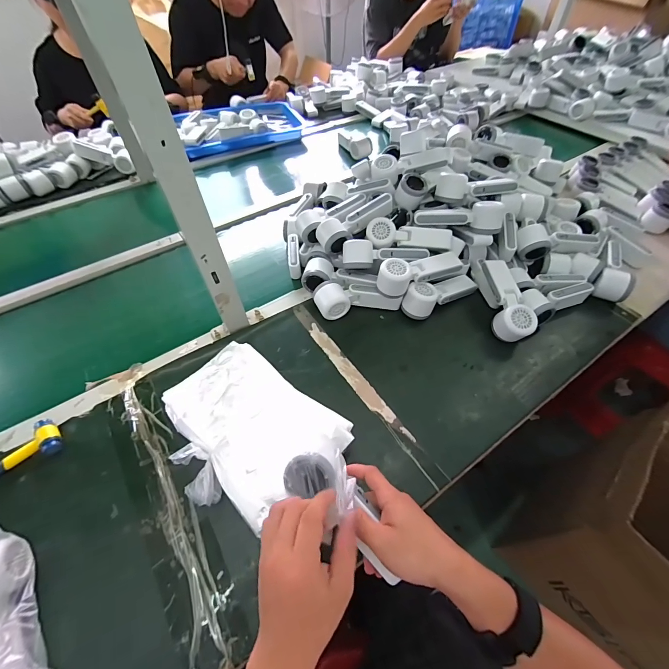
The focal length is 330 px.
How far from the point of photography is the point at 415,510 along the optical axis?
343 millimetres

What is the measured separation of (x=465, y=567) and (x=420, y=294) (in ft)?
1.355

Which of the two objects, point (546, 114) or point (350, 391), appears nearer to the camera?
point (350, 391)

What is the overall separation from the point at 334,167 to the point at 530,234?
85.6cm

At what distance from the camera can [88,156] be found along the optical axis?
0.968 m

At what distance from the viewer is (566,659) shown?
0.293 metres

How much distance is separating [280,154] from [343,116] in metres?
0.326

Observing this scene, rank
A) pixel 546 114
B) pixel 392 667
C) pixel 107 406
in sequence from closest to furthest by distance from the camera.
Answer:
pixel 392 667 < pixel 107 406 < pixel 546 114

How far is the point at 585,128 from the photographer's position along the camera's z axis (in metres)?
1.057

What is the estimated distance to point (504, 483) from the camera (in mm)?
1245

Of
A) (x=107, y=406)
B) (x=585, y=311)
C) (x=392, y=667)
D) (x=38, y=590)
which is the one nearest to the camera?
(x=38, y=590)

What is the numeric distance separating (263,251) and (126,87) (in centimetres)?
51.0

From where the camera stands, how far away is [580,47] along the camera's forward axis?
3.965ft

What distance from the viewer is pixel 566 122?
1.093 m

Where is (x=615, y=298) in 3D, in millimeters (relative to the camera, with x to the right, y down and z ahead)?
(543, -70, 629)

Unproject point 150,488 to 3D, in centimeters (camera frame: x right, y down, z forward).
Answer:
(-25.5, 21.3, 46.7)

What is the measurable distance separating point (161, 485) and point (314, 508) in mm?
281

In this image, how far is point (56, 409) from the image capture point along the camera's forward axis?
1.748 ft

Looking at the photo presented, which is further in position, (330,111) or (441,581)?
(330,111)

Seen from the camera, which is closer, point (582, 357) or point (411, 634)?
point (411, 634)

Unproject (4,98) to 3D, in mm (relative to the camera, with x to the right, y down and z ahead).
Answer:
(-1638, -1175, 1645)

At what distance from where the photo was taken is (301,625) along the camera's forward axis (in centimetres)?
27.2

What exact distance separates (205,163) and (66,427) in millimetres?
888
